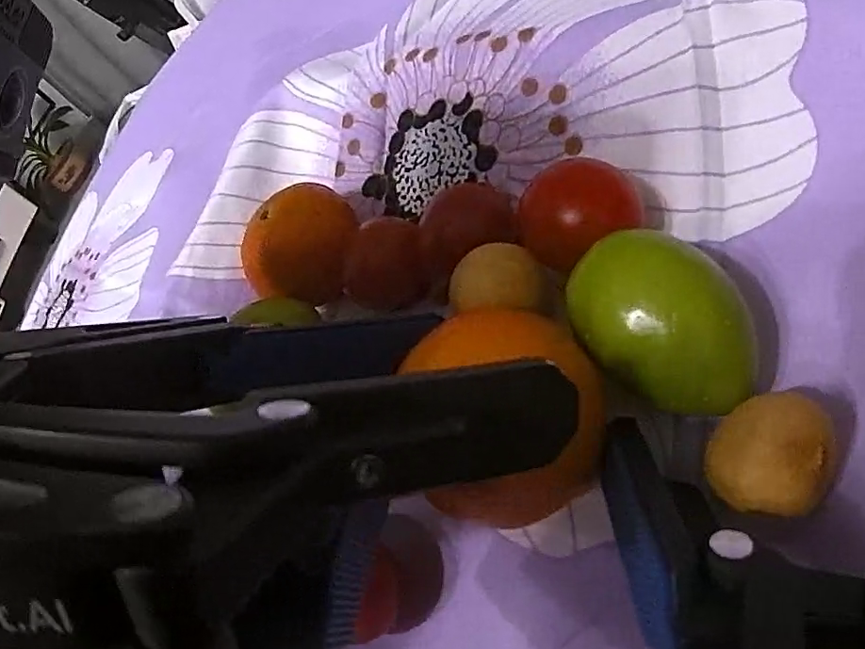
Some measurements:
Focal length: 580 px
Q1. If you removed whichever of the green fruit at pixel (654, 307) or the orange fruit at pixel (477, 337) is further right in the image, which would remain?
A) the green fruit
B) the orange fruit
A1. B)

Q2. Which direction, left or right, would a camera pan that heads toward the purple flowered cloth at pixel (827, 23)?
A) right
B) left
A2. A)

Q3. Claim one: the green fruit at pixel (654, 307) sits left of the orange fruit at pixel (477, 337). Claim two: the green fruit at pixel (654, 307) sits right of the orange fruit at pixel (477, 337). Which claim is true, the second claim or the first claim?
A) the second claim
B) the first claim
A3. A)

